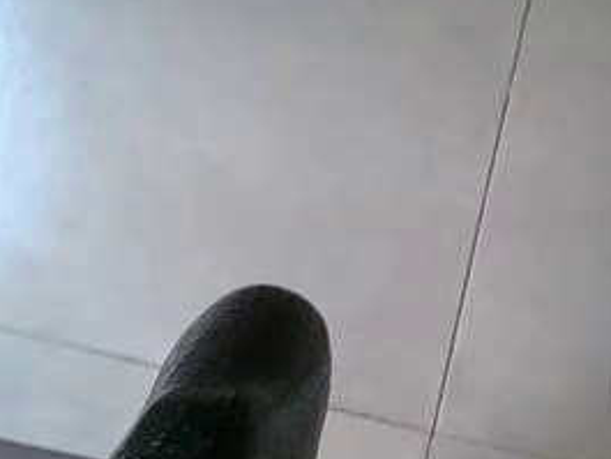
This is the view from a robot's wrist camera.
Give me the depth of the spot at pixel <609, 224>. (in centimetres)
62.8
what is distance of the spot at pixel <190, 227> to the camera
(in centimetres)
71.5
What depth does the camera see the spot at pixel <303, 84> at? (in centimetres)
67.6
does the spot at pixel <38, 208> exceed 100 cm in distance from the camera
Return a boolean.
False
